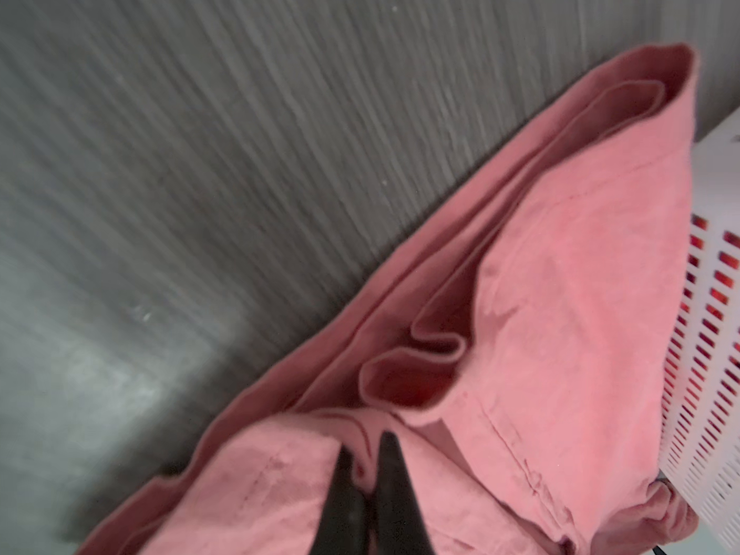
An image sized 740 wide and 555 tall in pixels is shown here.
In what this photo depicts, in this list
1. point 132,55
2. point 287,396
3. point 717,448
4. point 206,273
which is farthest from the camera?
point 717,448

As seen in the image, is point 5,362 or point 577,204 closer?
point 5,362

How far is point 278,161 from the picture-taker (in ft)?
0.259

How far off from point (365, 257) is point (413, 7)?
5.9 cm

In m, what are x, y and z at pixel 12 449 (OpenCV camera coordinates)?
(-0.080, 0.036, 0.080)

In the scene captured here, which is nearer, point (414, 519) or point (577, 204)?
point (414, 519)

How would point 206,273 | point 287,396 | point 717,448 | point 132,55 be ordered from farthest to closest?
1. point 717,448
2. point 287,396
3. point 206,273
4. point 132,55

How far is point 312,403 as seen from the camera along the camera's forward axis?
110 mm

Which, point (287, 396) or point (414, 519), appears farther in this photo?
point (287, 396)

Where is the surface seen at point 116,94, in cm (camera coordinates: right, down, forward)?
(-4.5, -3.1, 6.1)

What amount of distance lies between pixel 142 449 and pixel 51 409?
2.4cm

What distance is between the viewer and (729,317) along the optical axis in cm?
15.4

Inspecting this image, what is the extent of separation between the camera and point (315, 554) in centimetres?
6.1

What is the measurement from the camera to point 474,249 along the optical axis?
0.369 feet

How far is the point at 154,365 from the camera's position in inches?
3.41

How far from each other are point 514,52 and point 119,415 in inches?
5.36

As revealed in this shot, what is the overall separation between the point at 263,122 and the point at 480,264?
0.241 ft

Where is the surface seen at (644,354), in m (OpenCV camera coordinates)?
(0.133, 0.035, 0.175)

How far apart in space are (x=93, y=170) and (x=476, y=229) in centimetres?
9.6

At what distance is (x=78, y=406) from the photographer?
0.271 ft

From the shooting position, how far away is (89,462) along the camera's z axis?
9.0 cm

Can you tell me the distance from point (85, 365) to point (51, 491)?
0.036 meters

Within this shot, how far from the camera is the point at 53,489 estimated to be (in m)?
0.089
